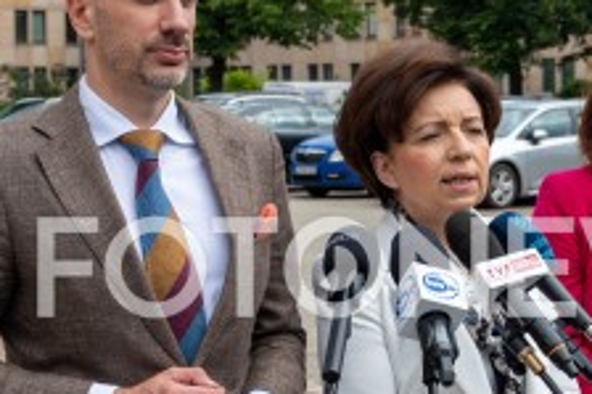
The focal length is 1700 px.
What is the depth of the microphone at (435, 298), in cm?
272.1
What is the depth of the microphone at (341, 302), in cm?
299.2
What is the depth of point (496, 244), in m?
2.79
